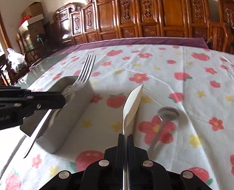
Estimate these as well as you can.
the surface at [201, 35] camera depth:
873 mm
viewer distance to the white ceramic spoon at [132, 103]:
139 mm
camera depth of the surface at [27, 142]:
263 mm
